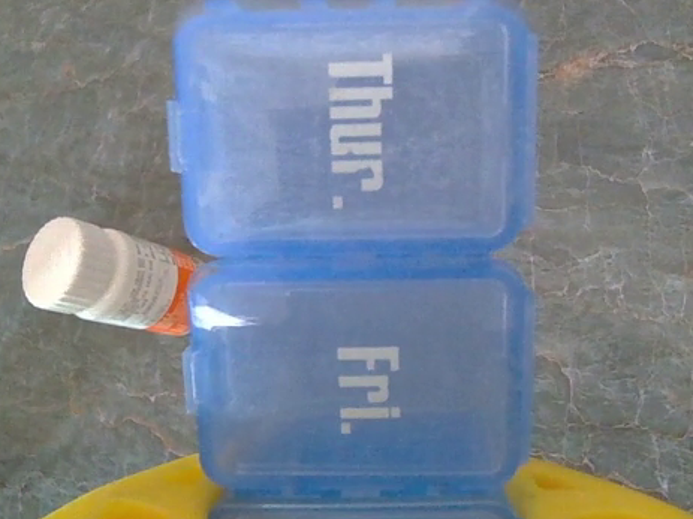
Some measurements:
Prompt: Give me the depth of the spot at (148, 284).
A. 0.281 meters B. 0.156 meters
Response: A.

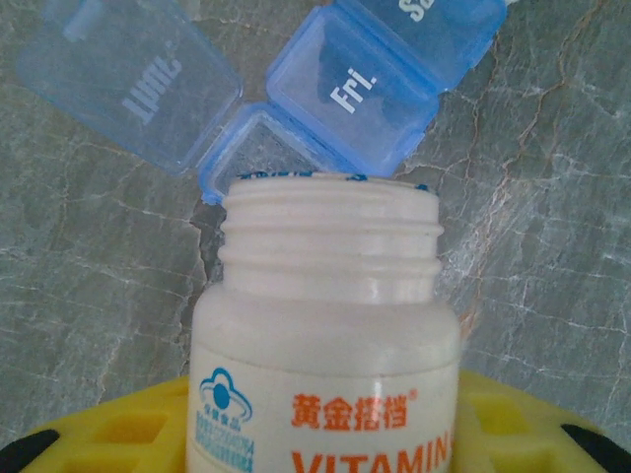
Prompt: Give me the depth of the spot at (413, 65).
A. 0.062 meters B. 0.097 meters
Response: B.

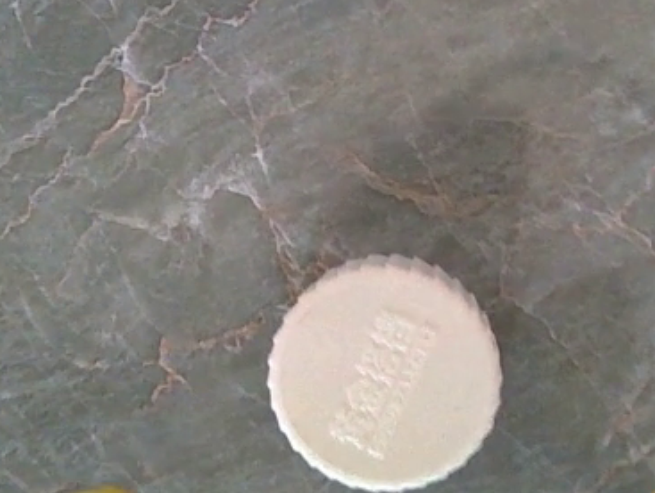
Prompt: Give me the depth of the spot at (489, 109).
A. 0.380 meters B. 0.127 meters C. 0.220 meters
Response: B.

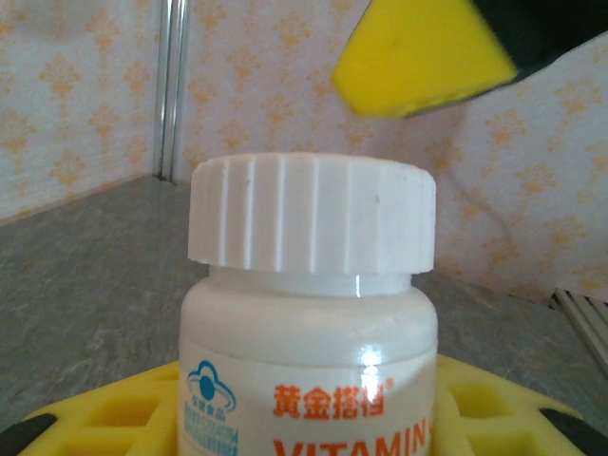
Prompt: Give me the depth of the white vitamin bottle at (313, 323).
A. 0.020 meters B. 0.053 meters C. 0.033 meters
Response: B.

